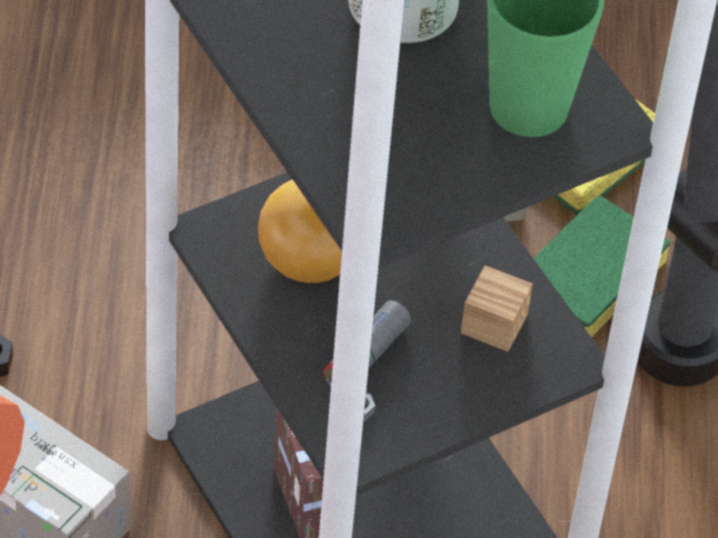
The surface at (48, 289) or the cube at (496, 308): which one is nearer the camera?
Answer: the cube at (496, 308)
Range to the cup at (538, 60) (centimeters)?
Answer: 168cm
Could you tell me how far apart the cup at (538, 60) and the cube at (496, 308) really are (centimeters)?
Answer: 28cm
How far is the surface at (60, 503) from me, looking through this camera (centimeters)?
Answer: 206cm
Where along the depth axis is the surface at (166, 423), counting from the camera (centimeters)?
Answer: 217cm
